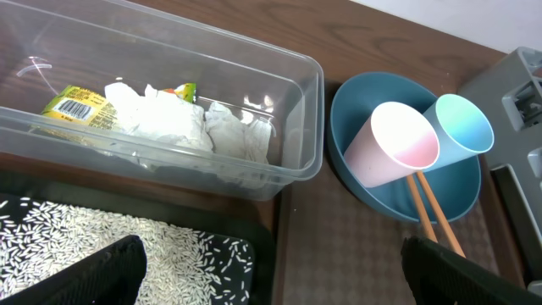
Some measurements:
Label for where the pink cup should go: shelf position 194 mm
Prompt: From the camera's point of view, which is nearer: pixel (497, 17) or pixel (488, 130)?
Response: Pixel (488, 130)

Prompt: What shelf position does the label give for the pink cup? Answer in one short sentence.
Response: The label gives a shelf position of 194 mm.

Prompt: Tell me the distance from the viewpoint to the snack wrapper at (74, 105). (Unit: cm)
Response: 26.3 cm

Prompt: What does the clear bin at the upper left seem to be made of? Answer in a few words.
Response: Transparent plastic

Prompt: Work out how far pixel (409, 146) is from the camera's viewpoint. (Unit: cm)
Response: 29.8 cm

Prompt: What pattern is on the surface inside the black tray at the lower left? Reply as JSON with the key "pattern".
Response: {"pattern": "black and white speckles"}

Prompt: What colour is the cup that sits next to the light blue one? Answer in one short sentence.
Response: The cup is pale pink.

